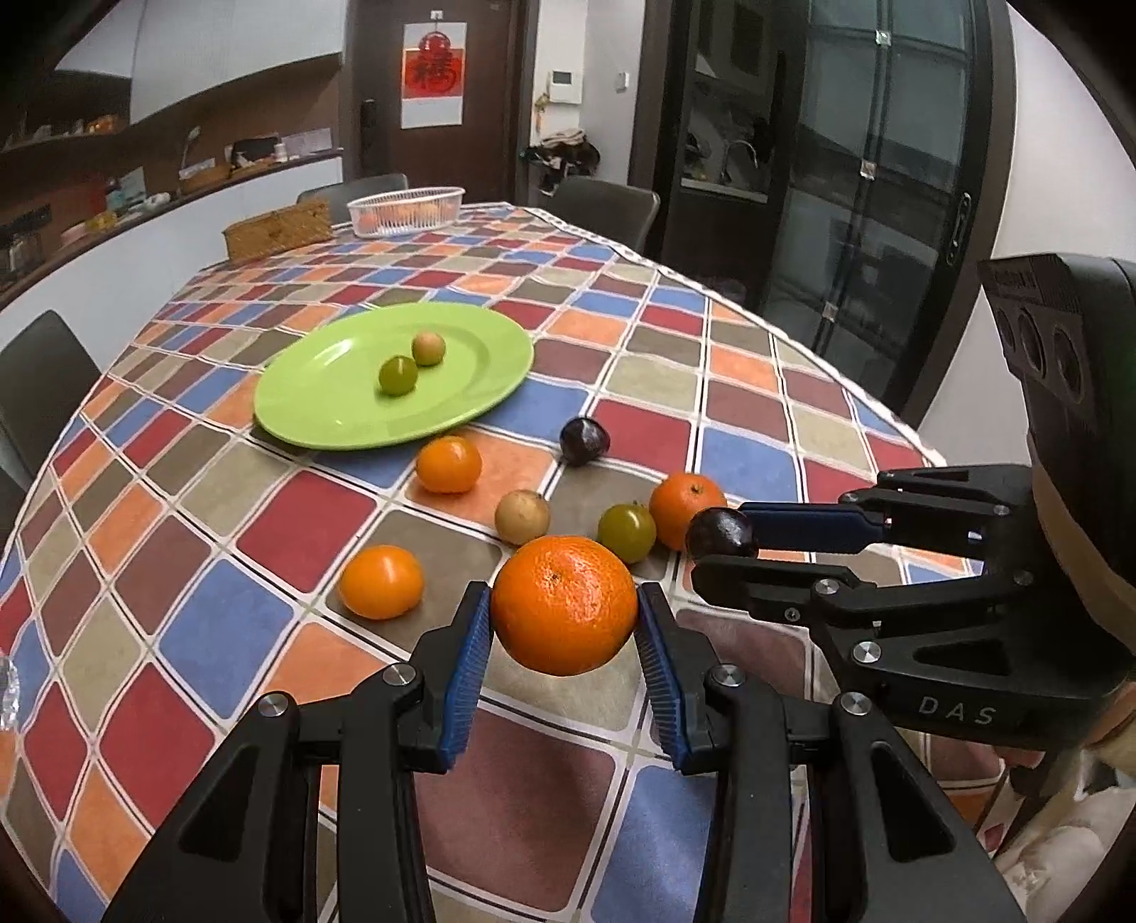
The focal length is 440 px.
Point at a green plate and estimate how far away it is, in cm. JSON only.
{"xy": [317, 395], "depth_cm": 28.6}
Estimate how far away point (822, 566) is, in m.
0.112
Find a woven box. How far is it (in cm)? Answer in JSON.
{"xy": [305, 222], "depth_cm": 70.5}
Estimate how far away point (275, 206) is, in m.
1.288
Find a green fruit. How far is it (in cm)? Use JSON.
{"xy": [625, 530], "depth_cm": 19.6}
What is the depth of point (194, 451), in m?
0.244
